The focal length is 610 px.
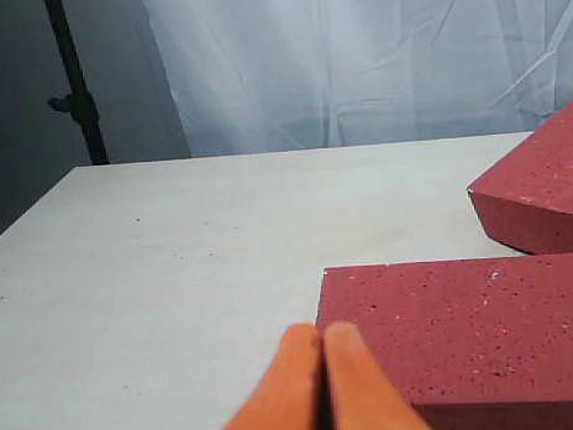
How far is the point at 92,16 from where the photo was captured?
75.4 cm

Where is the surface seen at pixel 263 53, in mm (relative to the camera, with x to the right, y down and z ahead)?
(-27, -192, 724)

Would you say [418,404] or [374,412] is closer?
[374,412]

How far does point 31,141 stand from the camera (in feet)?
2.901

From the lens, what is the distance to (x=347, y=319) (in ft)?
1.181

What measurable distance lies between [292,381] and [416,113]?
0.664m

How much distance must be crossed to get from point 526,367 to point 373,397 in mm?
247

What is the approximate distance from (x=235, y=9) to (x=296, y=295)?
38.7 cm

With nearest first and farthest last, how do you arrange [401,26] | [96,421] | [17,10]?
[96,421] < [401,26] < [17,10]

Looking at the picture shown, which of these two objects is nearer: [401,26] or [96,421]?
[96,421]

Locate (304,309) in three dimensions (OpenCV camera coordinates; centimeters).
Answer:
(1.3, 7.1, 45.5)

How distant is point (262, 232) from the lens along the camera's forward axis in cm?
56.6

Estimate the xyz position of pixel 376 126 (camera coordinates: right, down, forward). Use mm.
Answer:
(110, -108, 739)

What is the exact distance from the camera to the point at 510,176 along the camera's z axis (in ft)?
1.488

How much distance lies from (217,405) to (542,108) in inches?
20.27

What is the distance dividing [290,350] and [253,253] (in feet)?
1.426

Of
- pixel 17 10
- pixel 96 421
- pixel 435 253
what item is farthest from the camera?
pixel 17 10

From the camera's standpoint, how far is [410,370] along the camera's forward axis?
12.42 inches

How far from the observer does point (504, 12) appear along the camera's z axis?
649 mm

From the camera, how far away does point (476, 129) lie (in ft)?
2.349

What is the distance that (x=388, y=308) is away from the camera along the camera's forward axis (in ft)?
1.185

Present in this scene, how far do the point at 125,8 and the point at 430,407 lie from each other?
61.8cm
